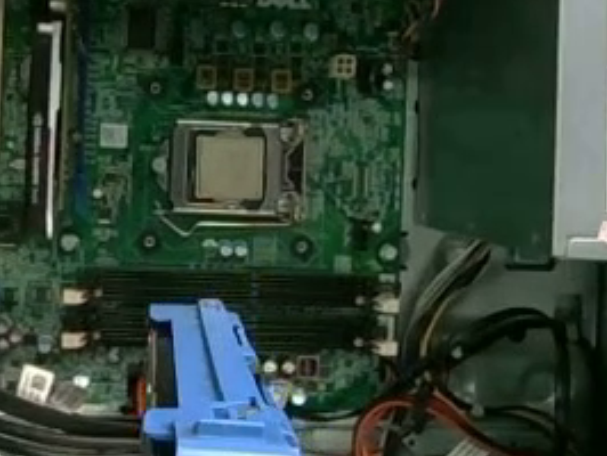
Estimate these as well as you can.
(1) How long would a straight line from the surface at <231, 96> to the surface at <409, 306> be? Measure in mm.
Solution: 139 mm
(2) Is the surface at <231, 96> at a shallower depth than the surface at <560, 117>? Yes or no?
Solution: No
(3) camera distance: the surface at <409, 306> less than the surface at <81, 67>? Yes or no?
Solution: No
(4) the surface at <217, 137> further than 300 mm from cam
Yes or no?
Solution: Yes
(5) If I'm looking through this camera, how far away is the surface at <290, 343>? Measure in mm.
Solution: 448 mm
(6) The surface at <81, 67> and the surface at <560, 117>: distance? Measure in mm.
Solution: 212 mm
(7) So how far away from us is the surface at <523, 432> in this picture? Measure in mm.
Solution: 481 mm
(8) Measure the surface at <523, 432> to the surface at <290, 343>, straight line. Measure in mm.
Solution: 128 mm
